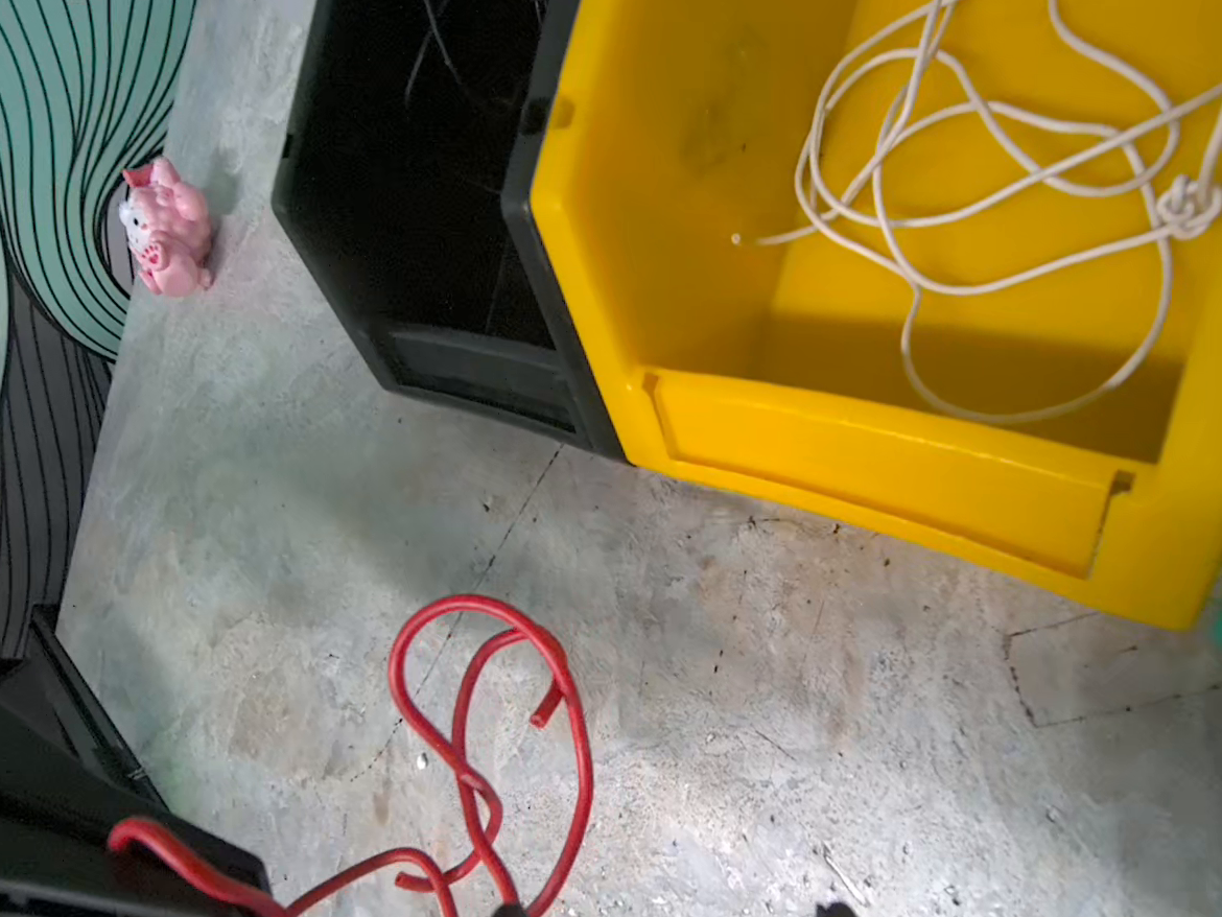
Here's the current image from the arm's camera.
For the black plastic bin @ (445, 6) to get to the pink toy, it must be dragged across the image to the left.
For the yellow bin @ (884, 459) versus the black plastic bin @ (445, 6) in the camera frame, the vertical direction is down.
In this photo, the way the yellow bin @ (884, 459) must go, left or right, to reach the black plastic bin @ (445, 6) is left.
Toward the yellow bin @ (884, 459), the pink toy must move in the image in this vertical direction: down.
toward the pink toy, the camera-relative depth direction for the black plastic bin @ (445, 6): farther
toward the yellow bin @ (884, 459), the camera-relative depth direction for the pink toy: closer
